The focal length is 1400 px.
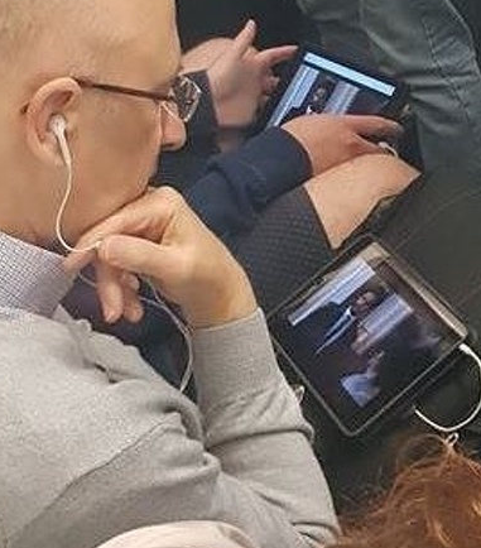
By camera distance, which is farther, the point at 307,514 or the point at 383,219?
the point at 383,219

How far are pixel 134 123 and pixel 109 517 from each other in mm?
317

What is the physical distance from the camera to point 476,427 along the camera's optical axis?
1.49m

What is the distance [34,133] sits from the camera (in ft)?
3.39

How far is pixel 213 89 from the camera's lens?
68.3 inches

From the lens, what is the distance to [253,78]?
5.78 ft

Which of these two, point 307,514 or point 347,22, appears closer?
point 307,514

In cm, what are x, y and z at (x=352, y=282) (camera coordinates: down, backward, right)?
(1, -153, 12)

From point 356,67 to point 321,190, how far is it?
0.18 meters

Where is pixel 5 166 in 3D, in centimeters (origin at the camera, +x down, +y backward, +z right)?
(-8, -104, -18)

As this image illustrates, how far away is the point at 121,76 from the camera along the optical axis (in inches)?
41.9

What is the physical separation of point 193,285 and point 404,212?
0.53 m

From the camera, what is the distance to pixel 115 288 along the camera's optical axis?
1.10 m

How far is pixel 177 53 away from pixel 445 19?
0.60 meters

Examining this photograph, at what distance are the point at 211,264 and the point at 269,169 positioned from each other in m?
0.50

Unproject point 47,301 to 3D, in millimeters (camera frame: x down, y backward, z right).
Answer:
(21, -1061, -147)

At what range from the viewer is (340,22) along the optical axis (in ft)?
5.50

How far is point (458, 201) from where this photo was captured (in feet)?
5.26

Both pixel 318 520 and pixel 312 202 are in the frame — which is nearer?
pixel 318 520

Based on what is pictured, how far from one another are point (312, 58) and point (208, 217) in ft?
0.98

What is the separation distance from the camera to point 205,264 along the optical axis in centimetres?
113
